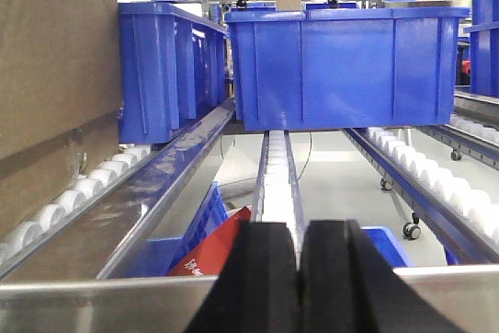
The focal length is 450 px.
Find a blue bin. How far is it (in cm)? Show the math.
Pixel: (344, 65)
Edge pixels: (235, 69), (455, 68)
Size in the image = √((455 − 235)² + (69 − 68)²) = 220 px
Actual size ≈ 33.0 cm
Depth = focal length × actual size ÷ size in the image = 450 × 33.0 ÷ 220 = 67.5 cm
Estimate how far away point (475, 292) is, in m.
0.195
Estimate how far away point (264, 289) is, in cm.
8.6
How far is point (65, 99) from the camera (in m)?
0.387
